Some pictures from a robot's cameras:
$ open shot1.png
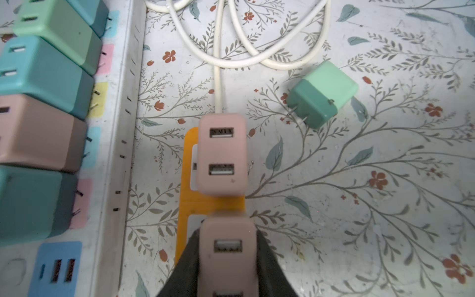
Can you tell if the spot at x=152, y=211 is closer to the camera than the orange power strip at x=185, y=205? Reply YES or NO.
NO.
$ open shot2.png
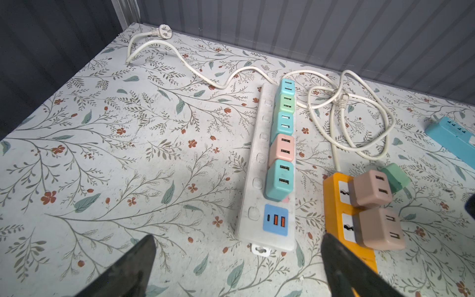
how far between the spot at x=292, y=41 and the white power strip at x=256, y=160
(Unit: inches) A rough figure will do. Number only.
16
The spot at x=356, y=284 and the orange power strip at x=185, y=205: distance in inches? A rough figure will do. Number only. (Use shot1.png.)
6
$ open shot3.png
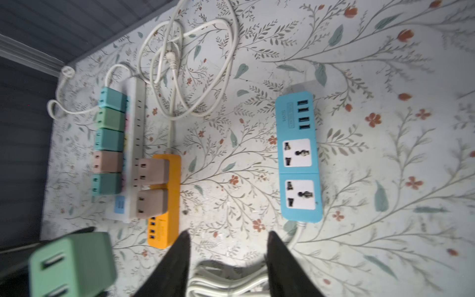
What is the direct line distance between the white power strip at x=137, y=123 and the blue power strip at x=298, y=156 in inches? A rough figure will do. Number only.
14
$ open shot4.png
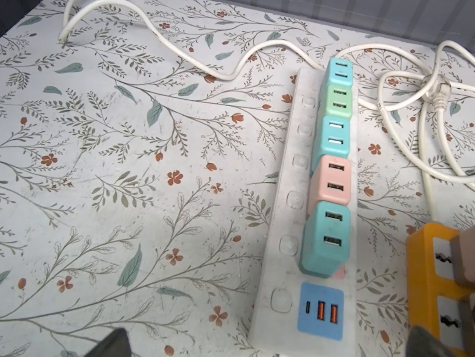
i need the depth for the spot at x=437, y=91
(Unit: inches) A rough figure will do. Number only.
13
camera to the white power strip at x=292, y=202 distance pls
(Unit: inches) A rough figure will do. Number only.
10
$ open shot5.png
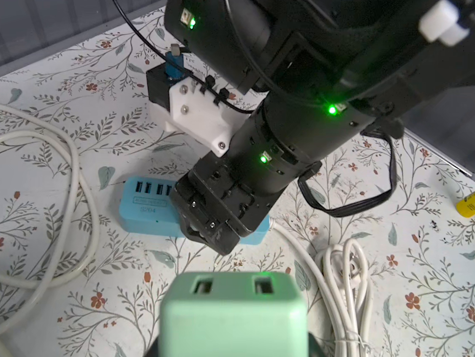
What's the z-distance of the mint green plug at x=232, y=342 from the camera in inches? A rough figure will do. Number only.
3
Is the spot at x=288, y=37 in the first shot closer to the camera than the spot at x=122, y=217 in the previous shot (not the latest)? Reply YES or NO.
YES.
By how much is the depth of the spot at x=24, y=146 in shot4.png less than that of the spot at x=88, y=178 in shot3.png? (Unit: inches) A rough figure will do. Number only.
6
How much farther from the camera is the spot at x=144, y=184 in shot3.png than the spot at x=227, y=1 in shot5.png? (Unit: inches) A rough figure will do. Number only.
5
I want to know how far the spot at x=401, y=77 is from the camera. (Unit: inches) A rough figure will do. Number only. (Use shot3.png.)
8
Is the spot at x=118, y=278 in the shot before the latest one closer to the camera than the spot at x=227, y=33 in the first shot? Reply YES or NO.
NO.
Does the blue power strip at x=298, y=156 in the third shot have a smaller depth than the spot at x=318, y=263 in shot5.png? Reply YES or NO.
YES.
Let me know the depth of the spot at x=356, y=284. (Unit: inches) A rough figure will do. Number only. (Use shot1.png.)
5
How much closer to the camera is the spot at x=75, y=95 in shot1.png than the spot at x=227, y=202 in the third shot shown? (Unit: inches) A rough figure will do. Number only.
6
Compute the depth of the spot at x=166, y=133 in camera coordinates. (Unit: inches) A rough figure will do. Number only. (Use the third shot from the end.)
15
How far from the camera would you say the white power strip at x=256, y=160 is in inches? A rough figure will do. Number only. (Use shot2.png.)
11
